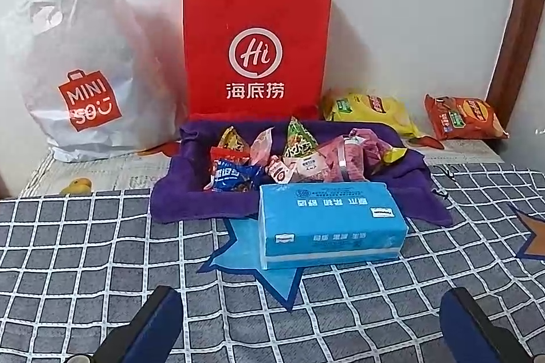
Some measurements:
Q: Would the orange chip bag at column 453, row 115 take up more room on the table than the red paper bag at column 255, row 35?
A: no
Q: Should a claim that the blue tissue pack takes up more space than the red paper bag at column 255, row 35 be corrected?
A: yes
